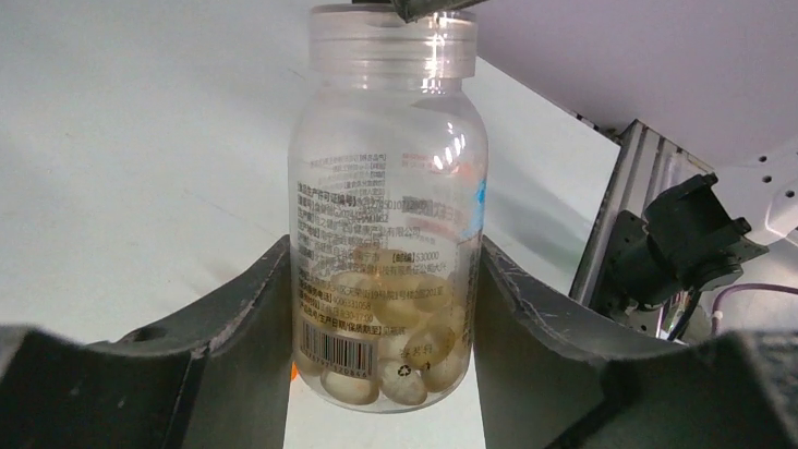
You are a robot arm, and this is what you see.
<question>I'm curious how wide the vial is.
Options: 45 mm | 86 mm</question>
<answer>45 mm</answer>
<question>What is the longest dimension of the vial?
Options: 86 mm | 158 mm</question>
<answer>86 mm</answer>
<question>From the camera, how far is the vial?
Options: 46 mm | 21 mm | 98 mm | 208 mm</question>
<answer>98 mm</answer>
